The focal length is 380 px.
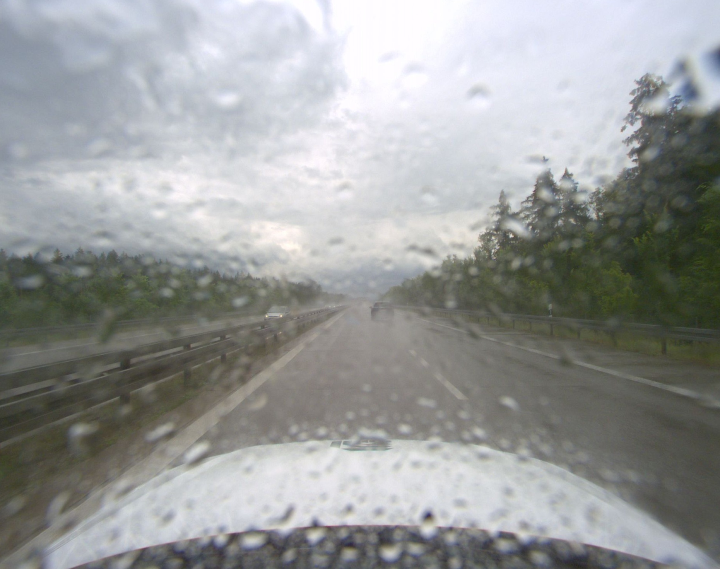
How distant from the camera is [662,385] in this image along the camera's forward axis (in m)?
6.48

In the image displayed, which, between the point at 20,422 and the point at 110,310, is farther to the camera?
the point at 110,310

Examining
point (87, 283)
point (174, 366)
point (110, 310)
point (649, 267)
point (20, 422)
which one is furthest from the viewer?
point (110, 310)

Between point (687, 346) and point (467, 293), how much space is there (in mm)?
27678

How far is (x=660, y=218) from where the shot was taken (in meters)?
14.7

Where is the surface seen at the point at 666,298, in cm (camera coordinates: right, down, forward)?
(1175, 54, 1453)

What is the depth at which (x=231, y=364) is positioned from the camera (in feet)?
31.9

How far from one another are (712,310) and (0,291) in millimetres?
32083

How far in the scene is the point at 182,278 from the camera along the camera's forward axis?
131ft

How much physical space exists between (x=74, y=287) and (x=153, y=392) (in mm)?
24168

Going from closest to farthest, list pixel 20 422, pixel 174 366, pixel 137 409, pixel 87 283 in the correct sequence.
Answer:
pixel 20 422, pixel 137 409, pixel 174 366, pixel 87 283

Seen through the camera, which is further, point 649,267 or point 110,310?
point 110,310

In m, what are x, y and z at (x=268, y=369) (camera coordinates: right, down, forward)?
(-2.12, 1.93, 8.52)

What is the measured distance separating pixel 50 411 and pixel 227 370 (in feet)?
16.7

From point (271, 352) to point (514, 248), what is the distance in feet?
73.5

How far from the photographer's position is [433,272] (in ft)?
137

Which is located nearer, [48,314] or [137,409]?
[137,409]

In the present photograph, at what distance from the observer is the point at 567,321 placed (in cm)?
1615

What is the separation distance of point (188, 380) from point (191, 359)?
2.85 feet

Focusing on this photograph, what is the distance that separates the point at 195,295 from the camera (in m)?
42.6

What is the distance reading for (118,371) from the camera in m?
5.68

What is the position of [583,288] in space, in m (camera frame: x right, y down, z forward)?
(11.65, 0.23, 19.77)

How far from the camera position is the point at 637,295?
1675 centimetres
